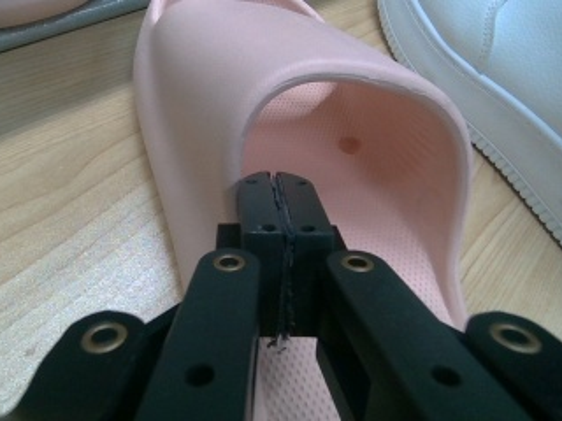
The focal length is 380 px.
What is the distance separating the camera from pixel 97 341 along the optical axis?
0.193ft

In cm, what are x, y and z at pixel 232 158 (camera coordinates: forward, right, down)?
(10.2, -1.3, -1.4)

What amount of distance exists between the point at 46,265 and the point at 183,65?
86 millimetres

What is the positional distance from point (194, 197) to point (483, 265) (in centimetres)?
14.4

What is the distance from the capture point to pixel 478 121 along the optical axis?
0.736 feet

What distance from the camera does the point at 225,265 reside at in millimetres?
75

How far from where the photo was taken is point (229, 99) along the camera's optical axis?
3.95 inches

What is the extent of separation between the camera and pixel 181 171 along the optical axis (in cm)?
13.4

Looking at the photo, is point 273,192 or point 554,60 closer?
point 273,192

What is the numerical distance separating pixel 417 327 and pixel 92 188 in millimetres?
131

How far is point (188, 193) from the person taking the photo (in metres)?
0.130

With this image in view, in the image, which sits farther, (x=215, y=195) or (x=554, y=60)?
(x=554, y=60)

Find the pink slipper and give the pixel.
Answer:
[366,139]

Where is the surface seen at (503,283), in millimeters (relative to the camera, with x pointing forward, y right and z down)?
(189, 104, 34)

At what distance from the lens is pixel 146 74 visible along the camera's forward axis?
6.55 inches

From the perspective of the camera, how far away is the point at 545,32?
198 millimetres

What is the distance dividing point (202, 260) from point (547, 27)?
0.214 metres

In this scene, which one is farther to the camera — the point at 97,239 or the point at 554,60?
the point at 554,60
